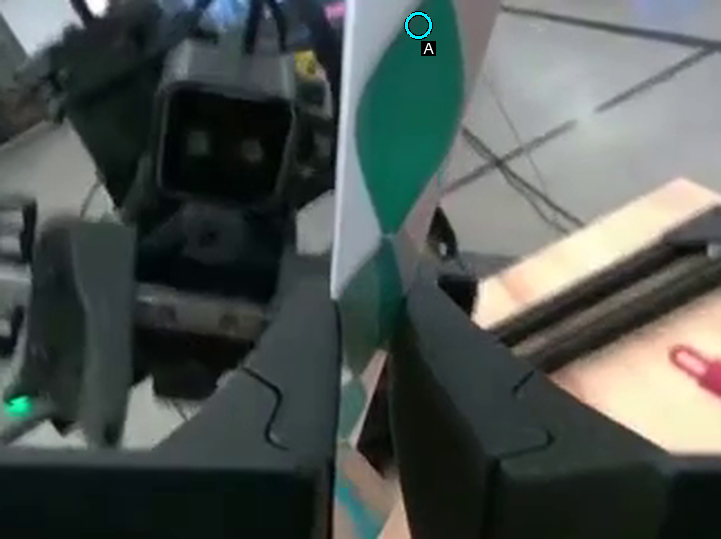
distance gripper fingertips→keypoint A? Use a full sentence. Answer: Keypoint A lies roughly 5.5 cm from the fingertips.
